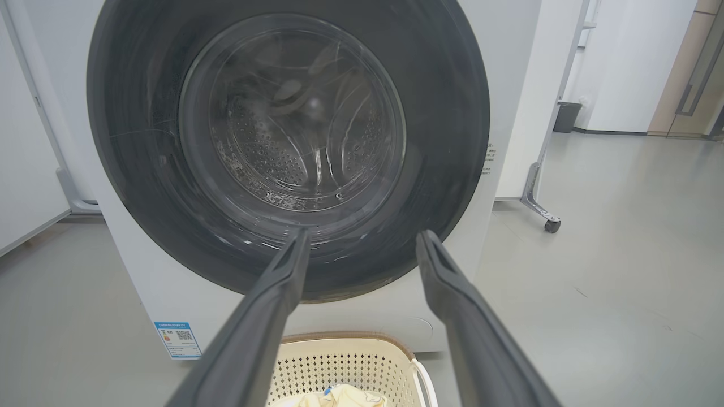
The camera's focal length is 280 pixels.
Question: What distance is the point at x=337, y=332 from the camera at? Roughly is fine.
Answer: approximately 0.49 meters

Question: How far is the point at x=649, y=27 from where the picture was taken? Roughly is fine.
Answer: approximately 2.26 meters

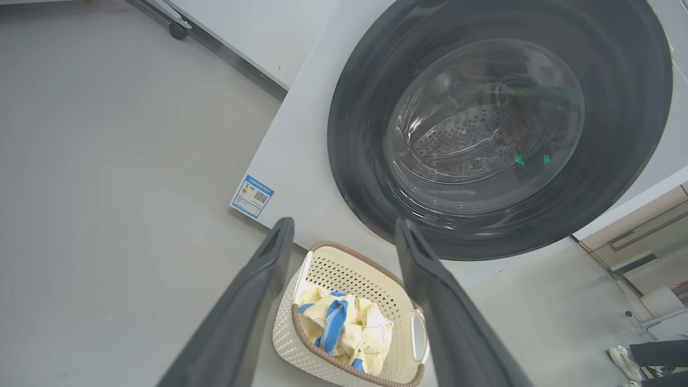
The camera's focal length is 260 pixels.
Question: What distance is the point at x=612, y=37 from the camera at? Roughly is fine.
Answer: approximately 0.30 meters

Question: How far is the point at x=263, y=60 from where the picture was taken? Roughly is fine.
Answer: approximately 1.03 meters

